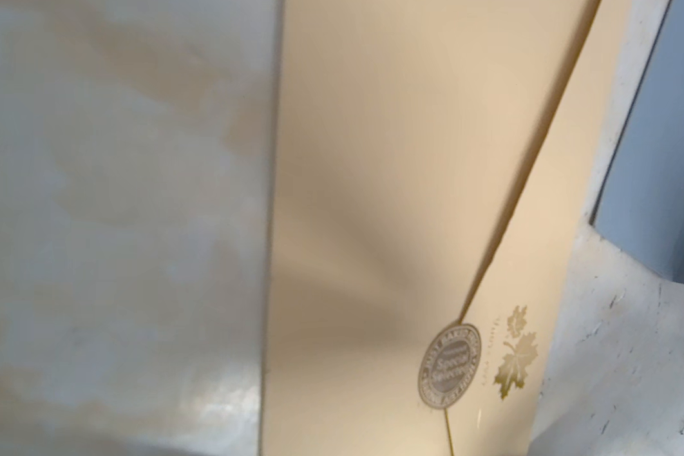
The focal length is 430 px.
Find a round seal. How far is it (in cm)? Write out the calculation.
Location: (451, 360)
Endpoints: (435, 407), (463, 324)
Size in the image = sqrt((463 - 435)^2 + (407 - 324)^2) = 88 px
Physical size: about 2.3 cm
Distance from the camera = focal length * physical size / size in the image = 430 * 2.3 / 88 = 11.2 cm
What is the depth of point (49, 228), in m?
0.06
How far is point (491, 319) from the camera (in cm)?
12.6
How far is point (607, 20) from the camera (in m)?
0.12
